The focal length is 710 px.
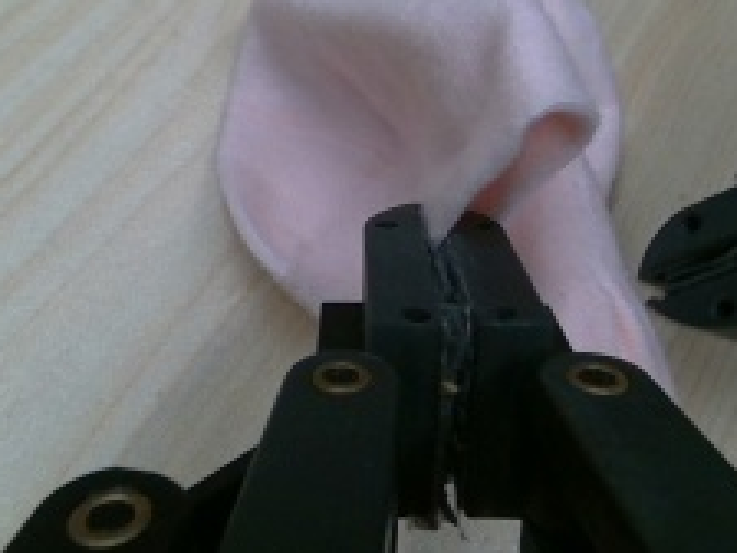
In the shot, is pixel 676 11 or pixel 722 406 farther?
pixel 676 11

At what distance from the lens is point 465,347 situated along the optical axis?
79 mm

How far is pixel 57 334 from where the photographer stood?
121mm

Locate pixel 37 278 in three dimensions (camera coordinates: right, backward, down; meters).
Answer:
(-0.058, -0.124, 0.000)

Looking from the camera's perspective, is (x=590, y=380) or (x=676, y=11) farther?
(x=676, y=11)

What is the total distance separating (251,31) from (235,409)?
68mm

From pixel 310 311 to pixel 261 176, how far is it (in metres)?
0.02

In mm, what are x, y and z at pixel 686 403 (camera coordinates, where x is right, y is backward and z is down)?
(58, -133, 23)

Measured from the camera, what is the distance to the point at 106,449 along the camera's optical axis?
116 millimetres

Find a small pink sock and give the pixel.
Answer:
(409, 103)

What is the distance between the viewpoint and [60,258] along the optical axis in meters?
0.13

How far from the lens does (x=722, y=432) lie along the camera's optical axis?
13.2 centimetres

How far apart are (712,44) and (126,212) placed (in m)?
0.14

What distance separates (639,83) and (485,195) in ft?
0.26

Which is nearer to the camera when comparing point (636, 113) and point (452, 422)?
point (452, 422)

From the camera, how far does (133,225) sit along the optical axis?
0.426 feet

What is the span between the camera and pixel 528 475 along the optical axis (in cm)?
7.6

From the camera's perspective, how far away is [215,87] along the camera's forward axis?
5.62 inches
